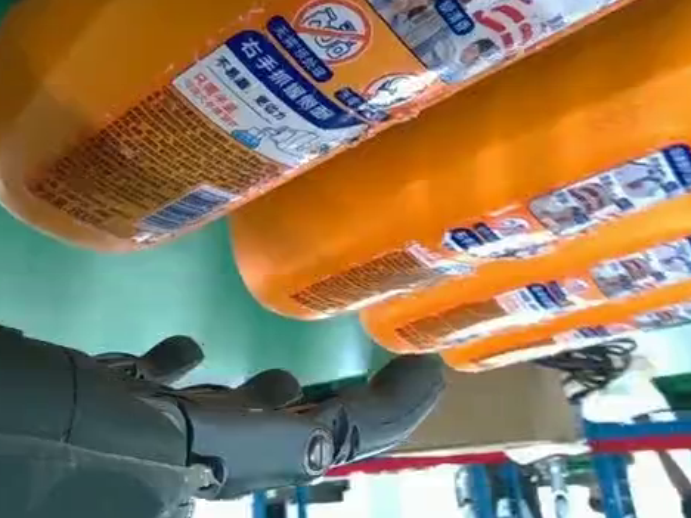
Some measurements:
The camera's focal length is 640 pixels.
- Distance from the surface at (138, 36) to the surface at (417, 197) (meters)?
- approx. 0.120 m
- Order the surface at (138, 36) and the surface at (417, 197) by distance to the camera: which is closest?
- the surface at (138, 36)
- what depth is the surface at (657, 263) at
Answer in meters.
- approx. 0.316 m
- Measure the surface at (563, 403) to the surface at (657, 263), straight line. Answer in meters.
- approx. 0.659 m
